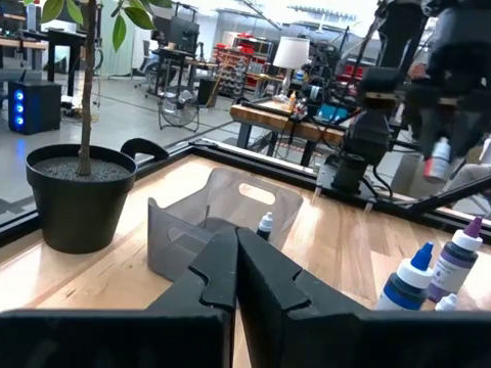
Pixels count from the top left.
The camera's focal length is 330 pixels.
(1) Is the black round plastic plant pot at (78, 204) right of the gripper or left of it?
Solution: left
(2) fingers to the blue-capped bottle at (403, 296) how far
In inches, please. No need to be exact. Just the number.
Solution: 11
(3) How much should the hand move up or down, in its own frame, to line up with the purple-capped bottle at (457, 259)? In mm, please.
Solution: down by 166
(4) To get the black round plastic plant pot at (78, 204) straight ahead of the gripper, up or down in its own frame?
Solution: down
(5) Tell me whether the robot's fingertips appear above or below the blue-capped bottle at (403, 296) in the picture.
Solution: above
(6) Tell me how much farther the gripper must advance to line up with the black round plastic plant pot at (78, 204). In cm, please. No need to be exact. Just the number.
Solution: 22
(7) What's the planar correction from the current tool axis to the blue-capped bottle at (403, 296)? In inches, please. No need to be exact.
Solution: right by 7 / down by 6
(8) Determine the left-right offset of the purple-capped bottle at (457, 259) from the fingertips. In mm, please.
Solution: right by 297
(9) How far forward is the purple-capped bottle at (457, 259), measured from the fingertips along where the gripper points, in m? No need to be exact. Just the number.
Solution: 0.26
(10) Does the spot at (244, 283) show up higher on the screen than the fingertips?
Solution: no
